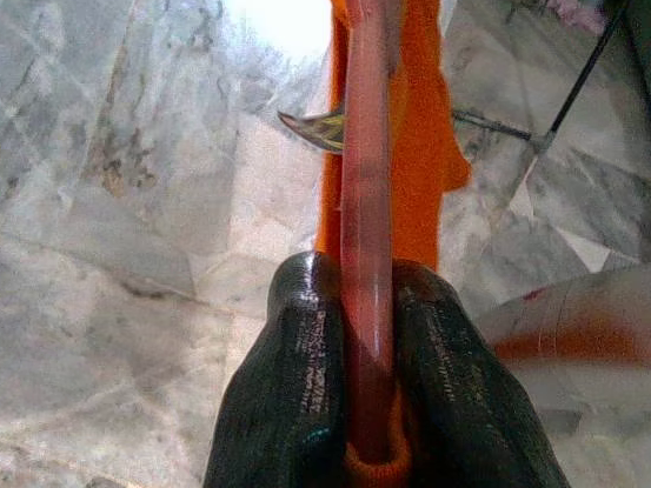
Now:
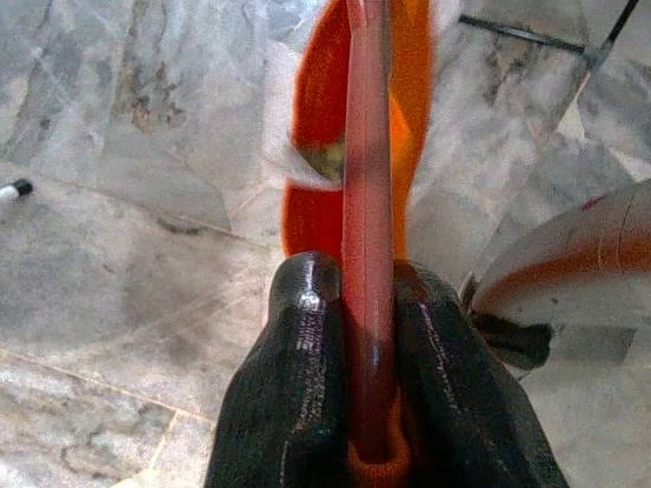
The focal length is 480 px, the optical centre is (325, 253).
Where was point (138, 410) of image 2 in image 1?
[86, 485]
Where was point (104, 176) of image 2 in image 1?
[69, 237]
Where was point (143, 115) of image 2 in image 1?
[113, 179]
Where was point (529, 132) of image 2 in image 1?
[483, 209]
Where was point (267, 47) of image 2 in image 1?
[240, 120]
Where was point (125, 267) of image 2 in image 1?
[84, 330]
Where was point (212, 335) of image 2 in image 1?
[170, 404]
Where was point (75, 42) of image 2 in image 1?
[51, 105]
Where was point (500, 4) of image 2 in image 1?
[457, 92]
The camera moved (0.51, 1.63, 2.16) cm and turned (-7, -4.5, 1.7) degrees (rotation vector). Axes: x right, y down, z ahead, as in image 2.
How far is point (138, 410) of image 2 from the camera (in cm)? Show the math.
In image 1: (86, 485)
Lens distortion: small
Without the rotation = (86, 485) rotated by (7, 4.5, -1.7) degrees = (147, 416)
Disparity in x = 147 − 138 = 9 px, too small to triangulate
Estimated depth ≈ 70.4 cm
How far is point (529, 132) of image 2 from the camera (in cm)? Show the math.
In image 1: (483, 209)
Lens distortion: small
Without the rotation = (483, 209) rotated by (7, 4.5, -1.7) degrees = (527, 141)
Disparity in y = 141 − 132 = 9 px, too small to triangulate
Estimated depth ≈ 100.8 cm
